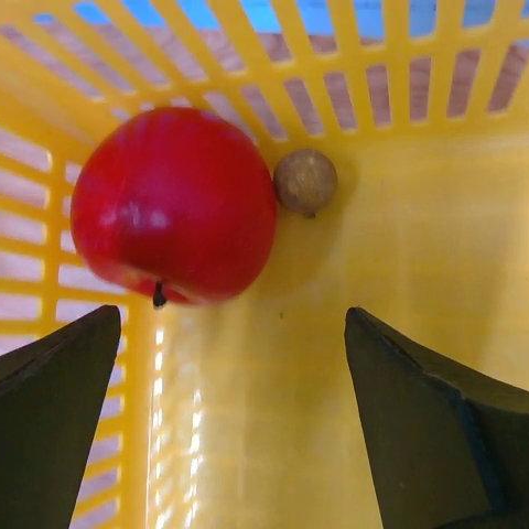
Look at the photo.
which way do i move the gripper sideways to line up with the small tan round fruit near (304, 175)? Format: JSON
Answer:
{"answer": "right"}
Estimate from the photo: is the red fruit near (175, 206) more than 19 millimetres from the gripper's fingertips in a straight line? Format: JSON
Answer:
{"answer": true}
